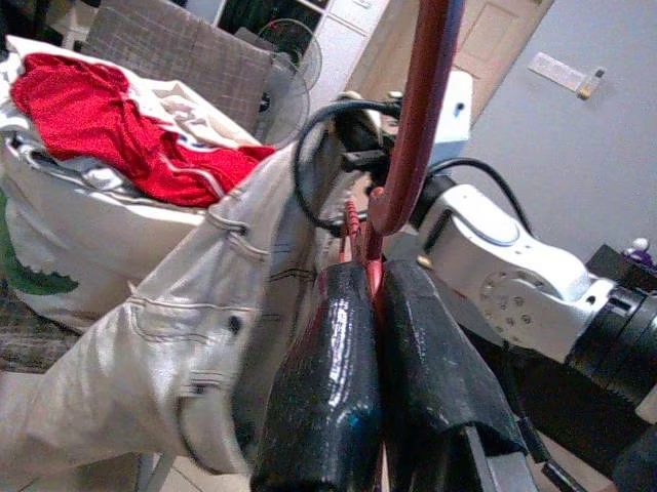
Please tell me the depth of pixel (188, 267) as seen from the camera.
415 millimetres.
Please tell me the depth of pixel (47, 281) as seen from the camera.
587 millimetres.
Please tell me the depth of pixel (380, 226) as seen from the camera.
84 millimetres.
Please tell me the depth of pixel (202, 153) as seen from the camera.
700 millimetres.
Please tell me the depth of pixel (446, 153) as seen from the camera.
292 millimetres.
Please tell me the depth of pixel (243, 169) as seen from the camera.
672 millimetres.
